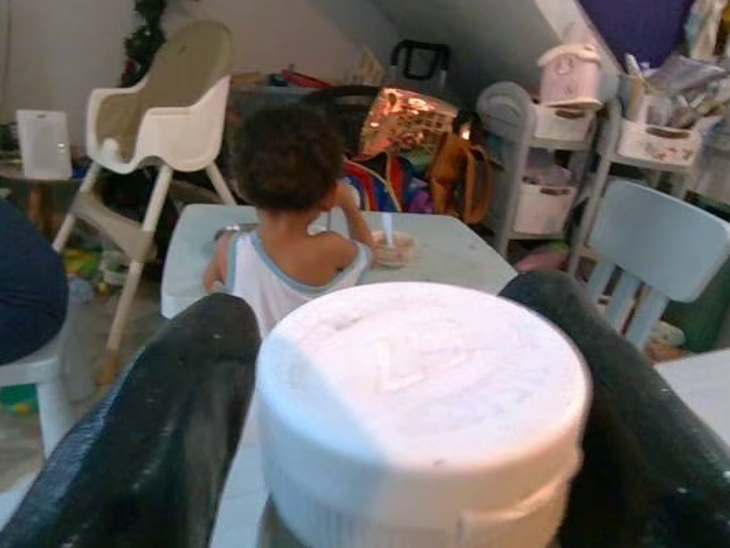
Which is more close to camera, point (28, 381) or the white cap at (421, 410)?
white cap at (421, 410)
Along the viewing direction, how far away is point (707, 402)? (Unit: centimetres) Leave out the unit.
35.1
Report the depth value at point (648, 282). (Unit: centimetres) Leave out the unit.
124.2
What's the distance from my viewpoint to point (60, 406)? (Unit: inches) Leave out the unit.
40.4
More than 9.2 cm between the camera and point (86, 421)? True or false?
False
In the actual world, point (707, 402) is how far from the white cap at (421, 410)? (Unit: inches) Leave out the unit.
14.2
